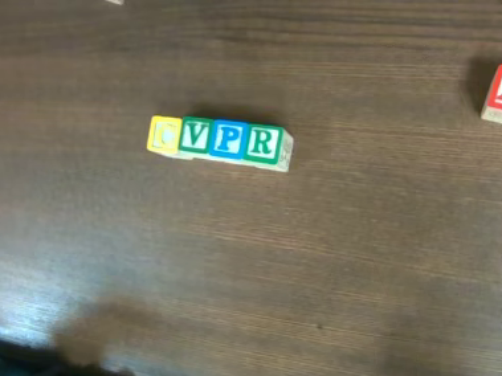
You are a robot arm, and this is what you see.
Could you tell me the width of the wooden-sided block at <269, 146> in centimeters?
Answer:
Around 4 cm
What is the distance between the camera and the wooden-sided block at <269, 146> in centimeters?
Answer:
Around 34 cm
